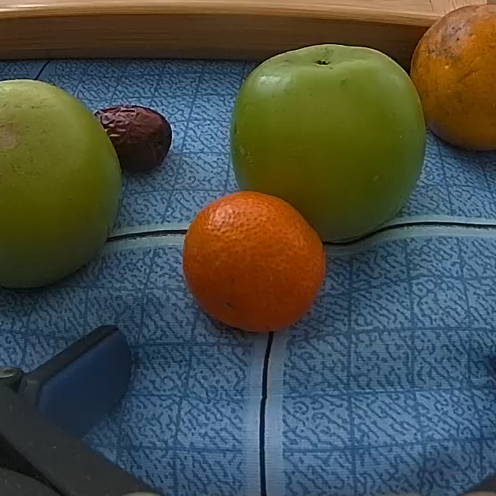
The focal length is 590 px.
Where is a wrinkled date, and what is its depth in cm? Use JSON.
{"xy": [139, 133], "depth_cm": 18.6}
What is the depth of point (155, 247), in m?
0.172
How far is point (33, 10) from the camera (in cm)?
21.9
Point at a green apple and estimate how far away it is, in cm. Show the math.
Location: (328, 129)
Edges: (246, 79), (415, 185)
Size in pixels = √((415 − 246)² + (185 − 79)²) = 199 px
True size ≈ 5.6 cm
Depth = focal length × true size / size in pixels = 590 × 5.6 / 199 = 16.6 cm
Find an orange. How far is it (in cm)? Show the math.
Location: (253, 261)
Edges: (185, 239), (321, 284)
Size in pixels = √((321 − 185)² + (284 − 239)²) = 143 px
True size ≈ 3.5 cm
Depth = focal length × true size / size in pixels = 590 × 3.5 / 143 = 14.4 cm
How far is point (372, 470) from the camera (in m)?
0.126
